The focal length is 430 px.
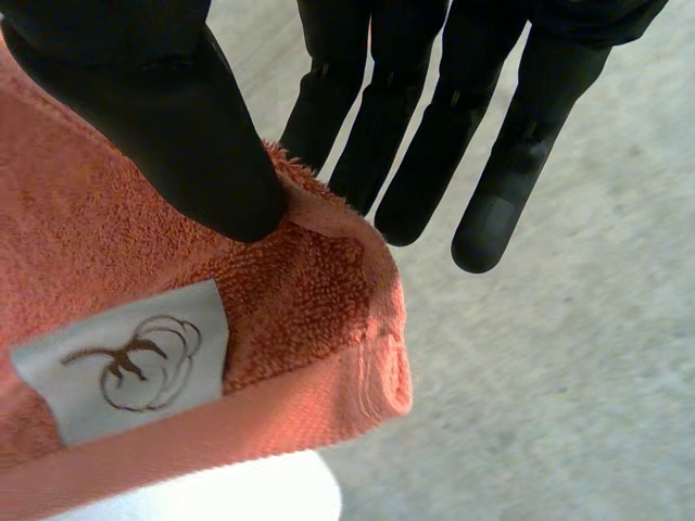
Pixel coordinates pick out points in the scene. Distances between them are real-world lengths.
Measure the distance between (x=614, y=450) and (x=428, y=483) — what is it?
27.7 centimetres

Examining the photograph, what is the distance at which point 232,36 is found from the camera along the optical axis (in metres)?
0.669

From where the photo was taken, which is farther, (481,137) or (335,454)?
(335,454)

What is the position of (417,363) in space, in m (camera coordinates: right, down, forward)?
(0.114, 0.164, 0.662)

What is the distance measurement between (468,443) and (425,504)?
13.0 centimetres

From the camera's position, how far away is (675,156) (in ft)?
1.781

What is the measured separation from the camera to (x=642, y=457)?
600mm

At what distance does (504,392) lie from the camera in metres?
0.639

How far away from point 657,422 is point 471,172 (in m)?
0.434

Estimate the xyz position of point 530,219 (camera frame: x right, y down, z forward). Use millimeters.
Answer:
(262, -52, 598)

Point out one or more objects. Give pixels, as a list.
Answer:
- white label (119, 365)

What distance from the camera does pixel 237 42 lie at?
2.193 feet

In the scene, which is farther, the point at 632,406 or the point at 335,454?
the point at 335,454

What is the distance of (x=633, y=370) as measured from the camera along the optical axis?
23.21 inches

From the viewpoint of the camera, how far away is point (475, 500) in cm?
66.8

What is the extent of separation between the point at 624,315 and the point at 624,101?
28.5 centimetres

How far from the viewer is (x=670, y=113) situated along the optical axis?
1.767ft
